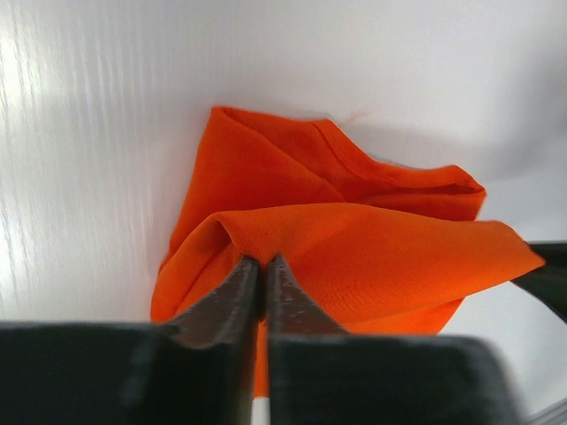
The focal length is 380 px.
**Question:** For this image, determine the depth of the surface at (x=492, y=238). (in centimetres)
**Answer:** The surface at (x=492, y=238) sits about 21.5 centimetres away.

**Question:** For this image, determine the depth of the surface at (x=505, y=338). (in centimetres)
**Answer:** The surface at (x=505, y=338) sits about 46.2 centimetres away.

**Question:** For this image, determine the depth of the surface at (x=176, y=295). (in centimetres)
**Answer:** The surface at (x=176, y=295) sits about 20.8 centimetres away.

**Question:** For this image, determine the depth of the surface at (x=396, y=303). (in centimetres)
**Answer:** The surface at (x=396, y=303) sits about 17.6 centimetres away.

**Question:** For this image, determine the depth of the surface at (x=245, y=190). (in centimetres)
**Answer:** The surface at (x=245, y=190) sits about 21.2 centimetres away.

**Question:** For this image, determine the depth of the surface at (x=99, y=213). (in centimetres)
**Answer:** The surface at (x=99, y=213) sits about 19.2 centimetres away.

